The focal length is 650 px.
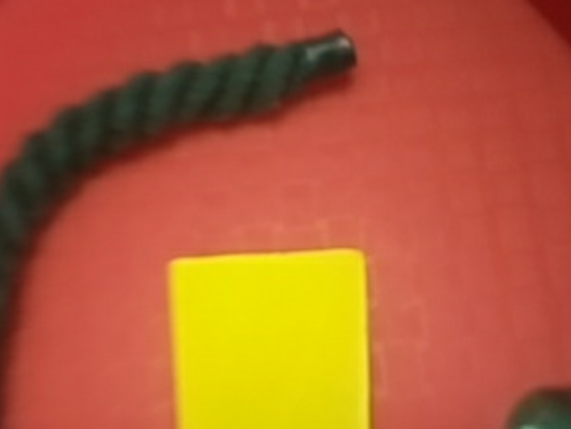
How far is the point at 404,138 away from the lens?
0.13m

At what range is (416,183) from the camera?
13.1 centimetres

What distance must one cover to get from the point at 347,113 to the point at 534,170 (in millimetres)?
39

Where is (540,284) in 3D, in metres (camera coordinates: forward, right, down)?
(0.123, 0.048, 0.013)

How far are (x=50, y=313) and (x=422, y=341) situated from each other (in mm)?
73

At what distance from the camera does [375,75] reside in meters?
0.14

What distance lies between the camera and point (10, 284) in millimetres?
127

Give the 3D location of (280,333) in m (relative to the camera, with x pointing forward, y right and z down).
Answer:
(0.098, -0.001, 0.018)

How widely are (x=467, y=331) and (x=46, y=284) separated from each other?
8.3cm

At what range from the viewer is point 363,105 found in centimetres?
13.7

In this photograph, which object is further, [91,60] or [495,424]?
[91,60]

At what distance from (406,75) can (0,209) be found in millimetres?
88

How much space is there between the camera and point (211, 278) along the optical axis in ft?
0.32

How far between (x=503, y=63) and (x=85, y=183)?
3.57 inches

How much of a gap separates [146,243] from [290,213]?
30 mm

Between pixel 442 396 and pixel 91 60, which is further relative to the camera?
pixel 91 60

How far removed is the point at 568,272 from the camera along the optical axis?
0.12 meters

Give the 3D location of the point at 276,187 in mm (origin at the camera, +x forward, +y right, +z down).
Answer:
(133, -2, -5)

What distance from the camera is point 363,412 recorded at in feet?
0.32

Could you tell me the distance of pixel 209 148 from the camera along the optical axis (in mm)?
136
